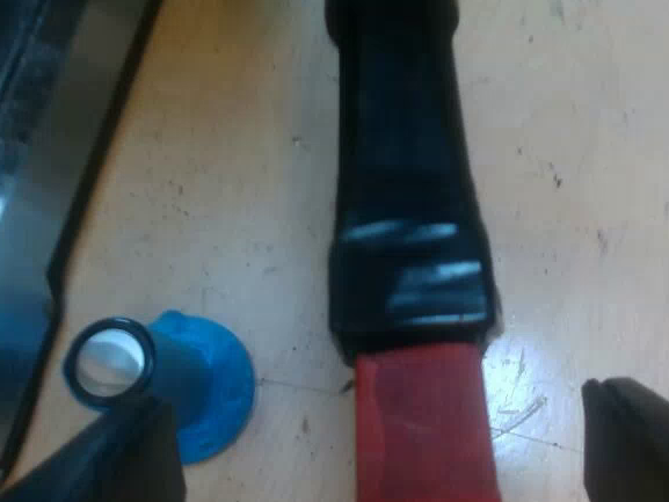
So how far is pixel <622, 23> from the blue tamper @ <197, 385>?
Answer:
21.1 centimeters
So how far is pixel <383, 19> from pixel <438, 251>?
Answer:
4.4 centimeters
So how far is pixel <140, 317> from pixel <87, 86>?
Answer:
8.4 centimeters
So how far is pixel <431, 121> from pixel <415, 131>?
Answer:
0.3 centimeters
Which lies at the greater depth: the blue tamper @ <197, 385> or pixel <87, 86>?
Answer:
Pixel <87, 86>
Give the depth of pixel <140, 317> relative to the camera.
Answer:
26.1 centimeters
depth check: pixel <383, 19> vs pixel <622, 23>, which is farther
Answer:
Pixel <622, 23>
